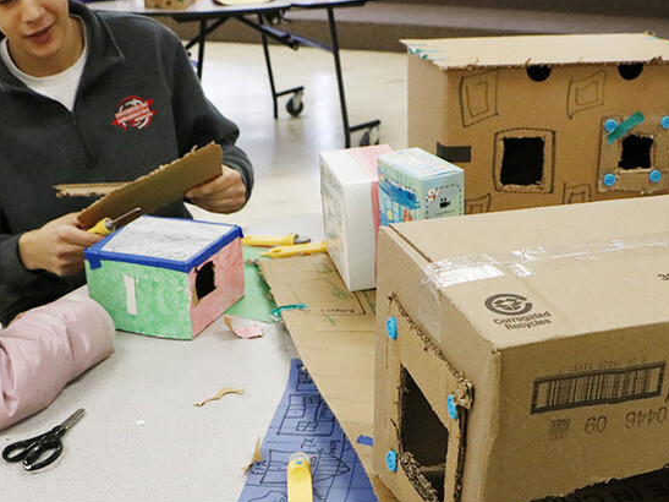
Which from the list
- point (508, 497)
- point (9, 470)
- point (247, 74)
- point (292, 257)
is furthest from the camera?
point (247, 74)

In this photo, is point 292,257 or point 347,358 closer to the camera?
point 347,358

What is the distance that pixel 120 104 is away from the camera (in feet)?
5.55

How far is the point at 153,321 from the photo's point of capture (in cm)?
129

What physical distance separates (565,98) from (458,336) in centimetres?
77

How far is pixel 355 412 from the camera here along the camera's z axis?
105 cm

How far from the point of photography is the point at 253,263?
5.03ft

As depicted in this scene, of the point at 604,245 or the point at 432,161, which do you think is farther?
the point at 432,161

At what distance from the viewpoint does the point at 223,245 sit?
52.2 inches

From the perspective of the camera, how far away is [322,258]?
4.87ft

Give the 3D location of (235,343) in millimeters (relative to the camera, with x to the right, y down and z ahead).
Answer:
(-140, 131, 1276)

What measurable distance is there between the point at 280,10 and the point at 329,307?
2785mm

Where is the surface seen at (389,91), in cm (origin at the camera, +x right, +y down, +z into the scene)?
(33, -95, 546)

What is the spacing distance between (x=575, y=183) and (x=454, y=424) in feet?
2.66

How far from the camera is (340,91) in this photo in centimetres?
433

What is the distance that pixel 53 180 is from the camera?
1.64m

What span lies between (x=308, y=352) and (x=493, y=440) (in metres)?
0.54

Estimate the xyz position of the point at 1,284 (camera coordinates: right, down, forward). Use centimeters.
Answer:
(-56, 6, 154)

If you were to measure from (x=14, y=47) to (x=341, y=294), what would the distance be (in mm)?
763

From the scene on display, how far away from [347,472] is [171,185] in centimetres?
65

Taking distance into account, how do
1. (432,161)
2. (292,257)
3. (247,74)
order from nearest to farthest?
(432,161), (292,257), (247,74)

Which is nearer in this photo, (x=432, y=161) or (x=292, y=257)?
(x=432, y=161)

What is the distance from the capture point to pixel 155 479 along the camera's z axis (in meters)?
0.99
